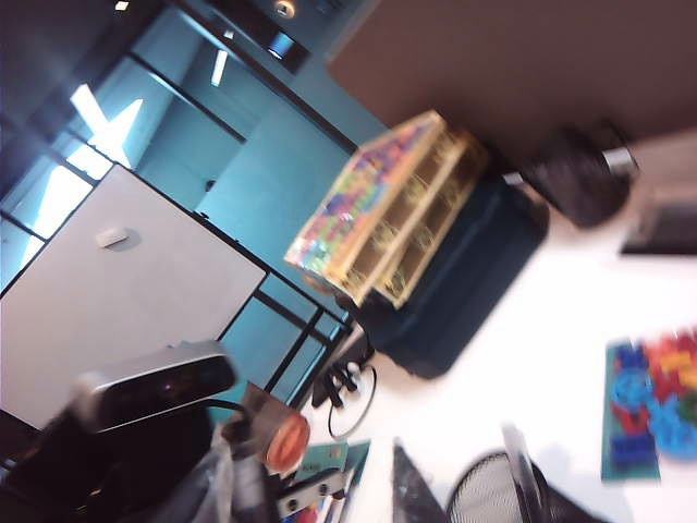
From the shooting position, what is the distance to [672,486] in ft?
1.140

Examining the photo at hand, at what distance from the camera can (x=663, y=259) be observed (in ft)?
1.552

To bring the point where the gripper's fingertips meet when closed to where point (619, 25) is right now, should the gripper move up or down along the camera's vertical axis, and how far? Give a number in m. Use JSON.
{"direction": "up", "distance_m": 0.241}

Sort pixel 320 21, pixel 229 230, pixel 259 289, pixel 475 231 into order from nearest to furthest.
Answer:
pixel 475 231
pixel 259 289
pixel 229 230
pixel 320 21

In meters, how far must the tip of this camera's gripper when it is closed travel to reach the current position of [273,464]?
0.802

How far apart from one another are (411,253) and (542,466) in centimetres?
30.6

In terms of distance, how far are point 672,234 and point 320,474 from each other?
405 mm

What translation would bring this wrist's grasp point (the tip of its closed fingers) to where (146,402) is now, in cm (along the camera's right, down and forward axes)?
(-9.3, 3.3, 14.9)

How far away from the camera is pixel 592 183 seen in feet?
1.802

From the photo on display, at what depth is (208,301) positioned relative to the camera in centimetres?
237.0

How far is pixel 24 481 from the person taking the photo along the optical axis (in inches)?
11.00

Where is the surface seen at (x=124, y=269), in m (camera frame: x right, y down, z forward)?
(-1.037, 0.044, 2.241)

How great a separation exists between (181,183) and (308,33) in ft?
4.959

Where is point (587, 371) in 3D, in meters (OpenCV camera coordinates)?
(0.219, 0.104, 0.467)

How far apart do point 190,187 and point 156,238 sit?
1.772 metres

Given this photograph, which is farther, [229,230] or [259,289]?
[229,230]

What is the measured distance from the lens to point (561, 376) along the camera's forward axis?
1.602 feet

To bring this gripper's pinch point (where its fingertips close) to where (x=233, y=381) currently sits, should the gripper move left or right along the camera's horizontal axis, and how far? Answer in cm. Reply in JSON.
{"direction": "left", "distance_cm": 5.7}

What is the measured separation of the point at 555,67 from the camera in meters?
0.516

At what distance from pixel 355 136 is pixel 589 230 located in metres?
2.723

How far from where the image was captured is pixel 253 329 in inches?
106.23

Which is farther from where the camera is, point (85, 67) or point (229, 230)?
point (85, 67)

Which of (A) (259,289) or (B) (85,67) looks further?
(B) (85,67)

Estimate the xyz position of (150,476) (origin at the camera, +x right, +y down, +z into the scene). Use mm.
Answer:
(-101, 108, 248)

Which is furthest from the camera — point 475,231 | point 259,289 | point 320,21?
point 320,21

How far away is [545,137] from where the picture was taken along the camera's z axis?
1.941 feet

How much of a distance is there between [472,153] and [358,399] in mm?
415
